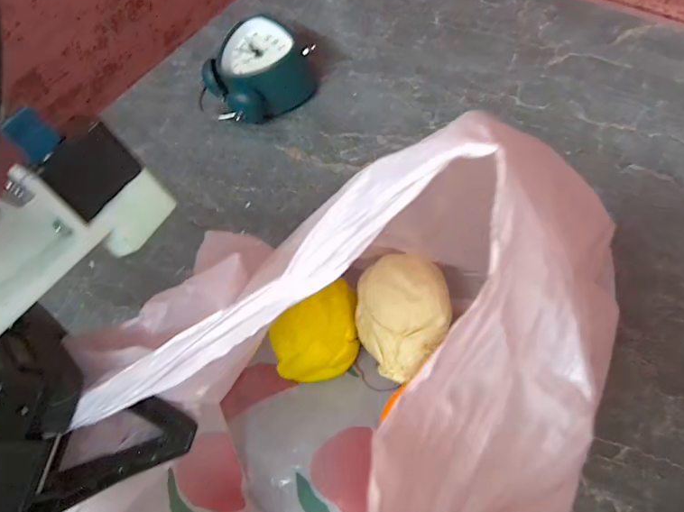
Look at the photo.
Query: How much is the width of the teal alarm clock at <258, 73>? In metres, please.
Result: I'd estimate 0.092 m.
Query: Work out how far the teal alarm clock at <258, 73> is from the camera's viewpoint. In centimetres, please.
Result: Approximately 55.9 cm.
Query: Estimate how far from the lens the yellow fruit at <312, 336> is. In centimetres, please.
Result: 40.2 cm, roughly.
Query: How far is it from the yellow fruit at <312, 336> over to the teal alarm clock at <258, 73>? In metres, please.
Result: They're about 0.264 m apart.
